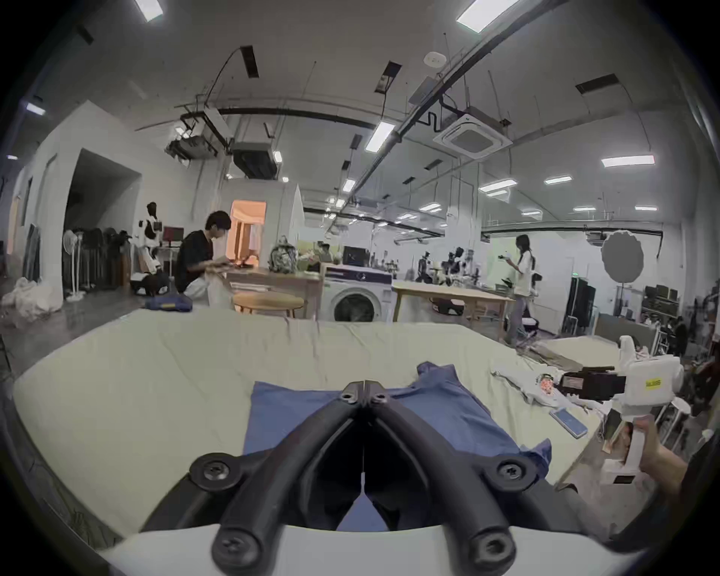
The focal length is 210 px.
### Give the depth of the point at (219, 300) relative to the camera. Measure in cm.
149cm

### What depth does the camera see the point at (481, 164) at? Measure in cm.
624cm

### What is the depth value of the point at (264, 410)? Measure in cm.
41cm

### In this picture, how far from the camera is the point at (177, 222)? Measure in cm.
415cm

